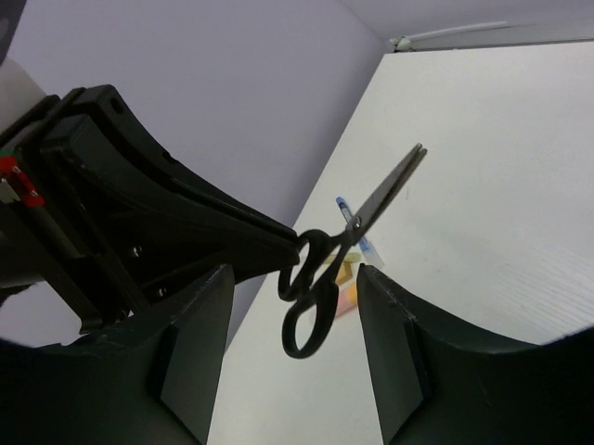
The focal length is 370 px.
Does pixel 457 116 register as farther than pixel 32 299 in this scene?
No

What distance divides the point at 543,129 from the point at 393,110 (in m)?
0.215

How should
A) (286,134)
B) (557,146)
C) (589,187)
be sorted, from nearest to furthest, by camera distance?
(589,187)
(557,146)
(286,134)

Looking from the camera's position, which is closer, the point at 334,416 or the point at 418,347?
the point at 418,347

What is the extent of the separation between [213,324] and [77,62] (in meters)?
0.464

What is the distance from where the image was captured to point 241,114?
1.811 ft

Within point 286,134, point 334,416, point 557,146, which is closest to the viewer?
point 557,146

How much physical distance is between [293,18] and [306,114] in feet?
0.465

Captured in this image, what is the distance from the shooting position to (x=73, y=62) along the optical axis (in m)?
0.441

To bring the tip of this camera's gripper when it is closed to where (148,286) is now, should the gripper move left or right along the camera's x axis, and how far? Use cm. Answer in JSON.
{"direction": "left", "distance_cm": 6.8}

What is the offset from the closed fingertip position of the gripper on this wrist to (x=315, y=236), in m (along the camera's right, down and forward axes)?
(0.010, -0.013, 0.021)

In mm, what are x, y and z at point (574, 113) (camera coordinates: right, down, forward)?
(246, -94, 316)

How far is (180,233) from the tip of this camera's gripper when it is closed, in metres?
0.057

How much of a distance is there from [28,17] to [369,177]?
0.449 metres

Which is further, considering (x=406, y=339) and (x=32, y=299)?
(x=32, y=299)

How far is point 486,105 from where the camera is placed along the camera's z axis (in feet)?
1.287

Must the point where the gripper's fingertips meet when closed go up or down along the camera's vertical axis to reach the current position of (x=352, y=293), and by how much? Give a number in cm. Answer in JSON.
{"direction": "down", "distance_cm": 6.5}

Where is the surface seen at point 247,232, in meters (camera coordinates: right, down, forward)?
(-0.022, 0.005, 0.177)

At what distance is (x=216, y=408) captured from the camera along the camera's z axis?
0.605 meters

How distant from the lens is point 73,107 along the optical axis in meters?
0.145

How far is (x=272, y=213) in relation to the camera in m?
0.635

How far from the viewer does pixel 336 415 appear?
0.405 meters

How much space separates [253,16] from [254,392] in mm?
543

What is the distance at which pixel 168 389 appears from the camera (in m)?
0.078

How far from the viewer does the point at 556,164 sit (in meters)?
0.313

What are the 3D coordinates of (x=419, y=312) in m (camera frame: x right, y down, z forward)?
(0.031, 0.023, 0.090)
